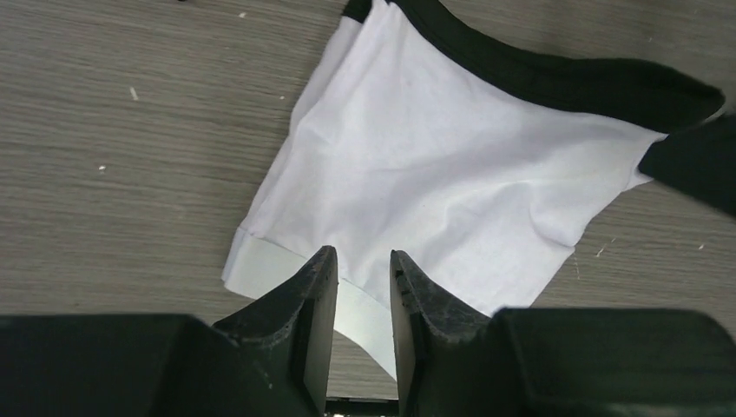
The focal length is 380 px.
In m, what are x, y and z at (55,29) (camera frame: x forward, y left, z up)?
(0.183, 0.154, 0.089)

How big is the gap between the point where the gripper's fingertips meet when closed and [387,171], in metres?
0.078

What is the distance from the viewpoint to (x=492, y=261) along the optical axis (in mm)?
216

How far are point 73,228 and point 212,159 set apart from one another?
83 mm

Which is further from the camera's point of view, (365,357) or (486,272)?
(365,357)

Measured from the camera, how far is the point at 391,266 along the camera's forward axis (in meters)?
0.126

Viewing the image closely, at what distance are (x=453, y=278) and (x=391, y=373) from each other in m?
0.077

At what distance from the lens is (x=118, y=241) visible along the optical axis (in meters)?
0.205

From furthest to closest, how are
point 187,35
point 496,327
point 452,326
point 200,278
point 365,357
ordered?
point 365,357 > point 200,278 > point 187,35 > point 452,326 > point 496,327

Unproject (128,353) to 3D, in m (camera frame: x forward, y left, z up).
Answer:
(0.032, 0.021, -0.012)

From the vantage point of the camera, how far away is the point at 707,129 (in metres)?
0.115

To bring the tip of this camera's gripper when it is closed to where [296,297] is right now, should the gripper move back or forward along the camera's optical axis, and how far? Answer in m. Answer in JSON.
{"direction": "back", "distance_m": 0.056}

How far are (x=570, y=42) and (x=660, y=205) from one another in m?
0.127

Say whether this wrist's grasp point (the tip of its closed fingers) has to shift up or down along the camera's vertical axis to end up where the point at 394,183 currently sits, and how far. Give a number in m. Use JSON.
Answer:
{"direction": "up", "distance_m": 0.033}

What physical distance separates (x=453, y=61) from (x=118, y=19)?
0.571 feet

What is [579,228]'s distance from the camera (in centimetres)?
21.9

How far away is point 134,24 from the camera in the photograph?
7.38 inches

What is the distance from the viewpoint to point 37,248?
199 millimetres

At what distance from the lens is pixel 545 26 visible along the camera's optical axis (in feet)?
0.714

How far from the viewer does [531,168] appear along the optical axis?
8.25 inches

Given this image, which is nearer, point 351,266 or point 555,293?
point 351,266

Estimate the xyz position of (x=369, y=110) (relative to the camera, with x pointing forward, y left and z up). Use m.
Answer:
(0.201, -0.001, 0.054)

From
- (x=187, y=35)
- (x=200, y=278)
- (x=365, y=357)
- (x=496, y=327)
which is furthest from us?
(x=365, y=357)

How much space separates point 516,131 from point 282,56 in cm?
13.6

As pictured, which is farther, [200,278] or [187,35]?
[200,278]

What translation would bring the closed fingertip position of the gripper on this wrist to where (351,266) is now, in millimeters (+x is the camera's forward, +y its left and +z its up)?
(67, 7, -14)

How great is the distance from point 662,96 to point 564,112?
58mm
